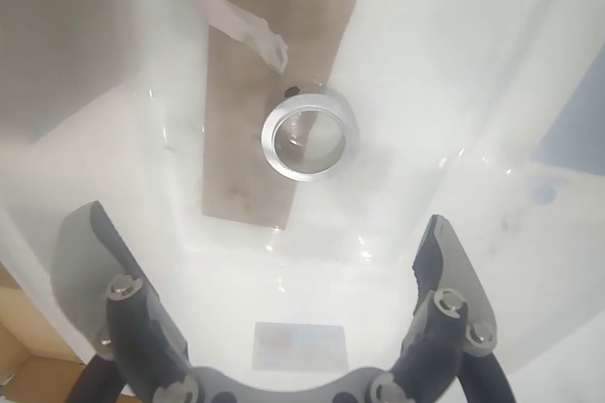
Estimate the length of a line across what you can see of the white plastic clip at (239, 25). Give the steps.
Physical size: about 1.4 cm
Endpoints: (231, 37), (249, 12)
Size in the image = sqrt((249 - 231)^2 + (37 - 12)^2) = 31 px
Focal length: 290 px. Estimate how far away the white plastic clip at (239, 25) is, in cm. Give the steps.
Depth = focal length * physical size / size in the image = 290 * 1.4 / 31 = 13.1 cm
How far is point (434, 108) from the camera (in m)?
0.157
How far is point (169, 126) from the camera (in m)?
0.175
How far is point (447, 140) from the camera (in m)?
0.168
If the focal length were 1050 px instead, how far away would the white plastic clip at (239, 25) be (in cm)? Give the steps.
Depth = focal length * physical size / size in the image = 1050 * 1.4 / 31 = 47.4 cm
